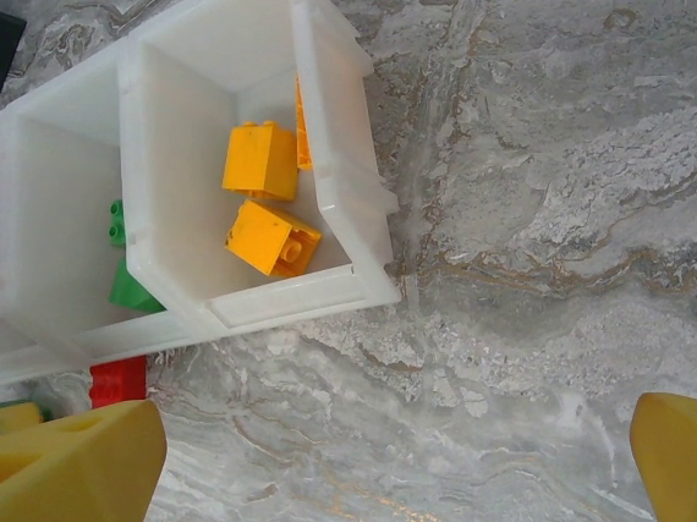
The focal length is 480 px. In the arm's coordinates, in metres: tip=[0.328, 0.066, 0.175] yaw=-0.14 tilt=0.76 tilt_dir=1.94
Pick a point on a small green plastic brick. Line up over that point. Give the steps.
Small green plastic brick: at (129, 294)
Going straight down, the gripper lands at: (533, 368)
Gap right in the image ≈ -0.253 m
Gap up in the image ≈ 0.048 m
Image right, in the arm's axes = (cos(yaw), sin(yaw)) = (cos(-0.14), sin(-0.14)) = (0.990, -0.140)
Image up, in the arm's axes = (-sin(yaw), cos(yaw)) = (0.140, 0.990)
Move = gap right * image right + gap up * image up = -0.253 * (0.990, -0.140) + 0.048 * (0.140, 0.990) = (-0.244, 0.083) m
Goal = tip + move = (0.328, 0.066) + (-0.244, 0.083) = (0.084, 0.149) m
Length of the move = sqrt((-0.244)^2 + 0.083^2) = 0.258 m
Lined up already (within 0.02 m)? 0.258 >= 0.02, so no
